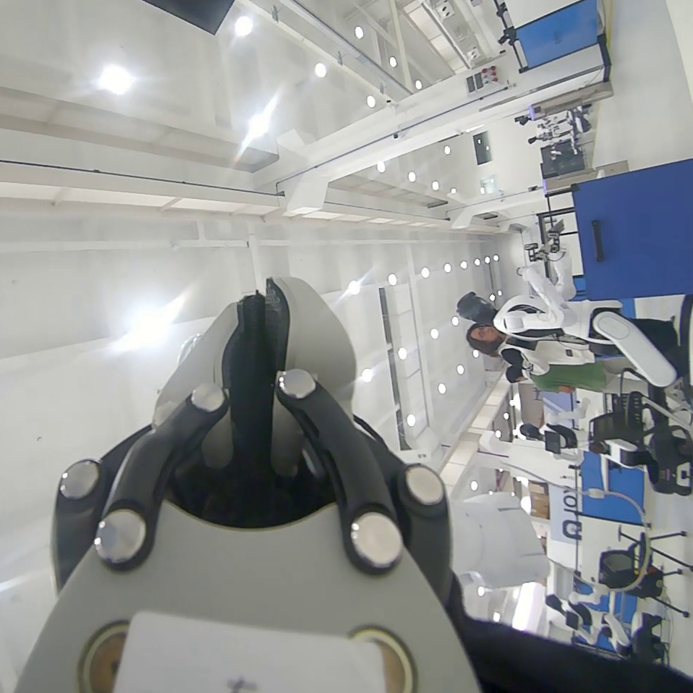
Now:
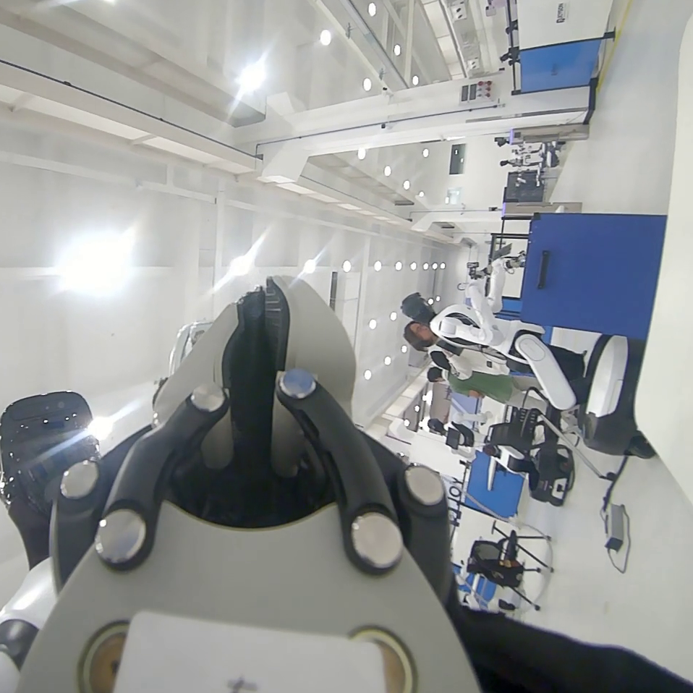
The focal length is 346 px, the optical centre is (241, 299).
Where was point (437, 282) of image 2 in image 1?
[494, 276]
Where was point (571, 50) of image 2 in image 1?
[568, 14]
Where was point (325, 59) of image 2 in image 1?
[325, 89]
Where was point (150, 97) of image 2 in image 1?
[169, 164]
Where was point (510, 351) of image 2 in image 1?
[590, 334]
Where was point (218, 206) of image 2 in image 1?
[251, 248]
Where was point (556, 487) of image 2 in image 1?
[680, 475]
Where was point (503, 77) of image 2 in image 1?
[506, 58]
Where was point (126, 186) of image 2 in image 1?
[161, 248]
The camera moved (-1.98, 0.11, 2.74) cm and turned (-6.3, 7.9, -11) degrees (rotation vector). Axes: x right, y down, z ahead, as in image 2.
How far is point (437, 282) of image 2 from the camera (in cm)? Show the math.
Same point in image 1: (494, 276)
Lens distortion: small
Without the rotation = (494, 276) rotated by (6.3, -7.9, 11) degrees = (432, 282)
Disparity in x = 432 - 437 = -5 px, too small to triangulate
Estimated depth ≈ 784.3 cm
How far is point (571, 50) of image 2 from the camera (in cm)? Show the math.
Same point in image 1: (568, 14)
Lens distortion: too large to triangulate
Estimated depth ≈ 352.4 cm
